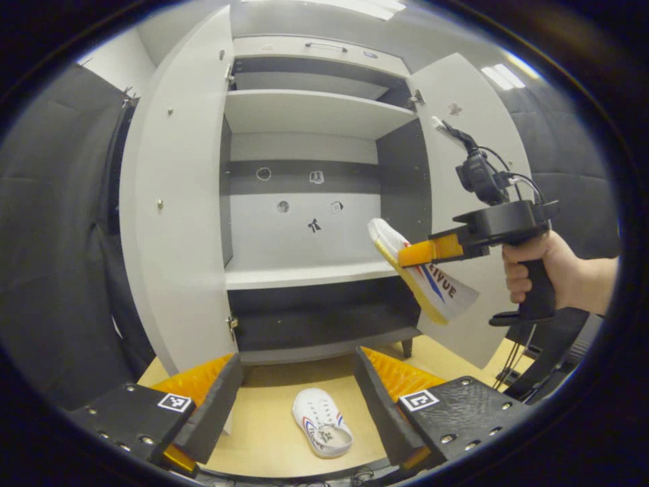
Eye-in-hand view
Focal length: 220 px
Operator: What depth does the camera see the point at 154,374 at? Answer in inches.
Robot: 14.8 in.
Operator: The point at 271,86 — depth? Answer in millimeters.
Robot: 501 mm.
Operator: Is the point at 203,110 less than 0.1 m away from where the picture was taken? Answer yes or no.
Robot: No.
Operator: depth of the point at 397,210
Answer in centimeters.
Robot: 61.0 cm.
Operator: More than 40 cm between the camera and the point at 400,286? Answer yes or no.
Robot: Yes.
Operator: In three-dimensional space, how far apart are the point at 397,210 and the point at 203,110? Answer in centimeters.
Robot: 55.9 cm.
